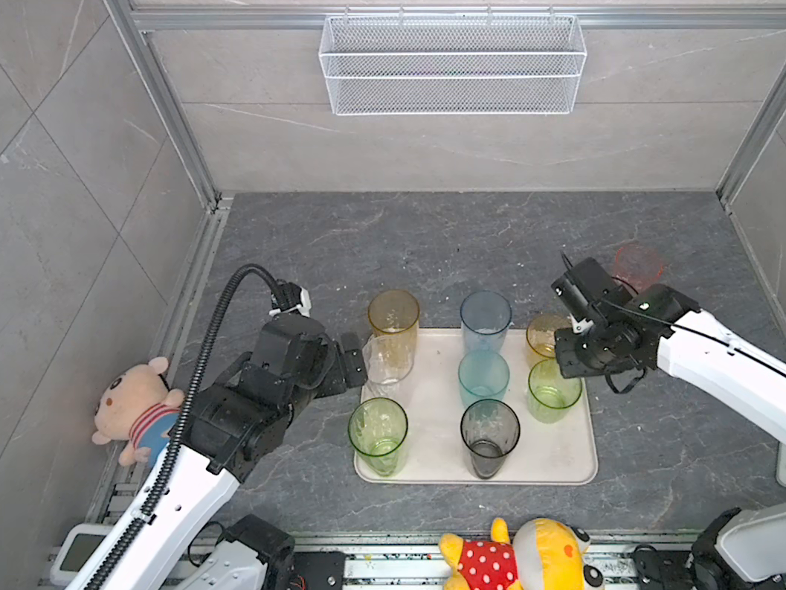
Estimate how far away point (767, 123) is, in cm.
110.1
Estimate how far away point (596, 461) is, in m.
0.845
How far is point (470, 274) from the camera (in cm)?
109.8
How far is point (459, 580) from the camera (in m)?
0.695
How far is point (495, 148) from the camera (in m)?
1.181
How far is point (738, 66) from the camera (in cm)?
103.3
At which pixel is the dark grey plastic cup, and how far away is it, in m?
(491, 430), 0.719 m
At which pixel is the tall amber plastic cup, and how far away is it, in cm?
(393, 334), 86.0 cm
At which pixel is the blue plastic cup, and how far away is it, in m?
(487, 312), 0.903 m
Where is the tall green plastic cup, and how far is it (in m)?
(378, 436), 0.851 m
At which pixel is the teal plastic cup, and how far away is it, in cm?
(482, 373), 91.7 cm
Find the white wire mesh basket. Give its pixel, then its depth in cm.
(393, 74), 90.0 cm
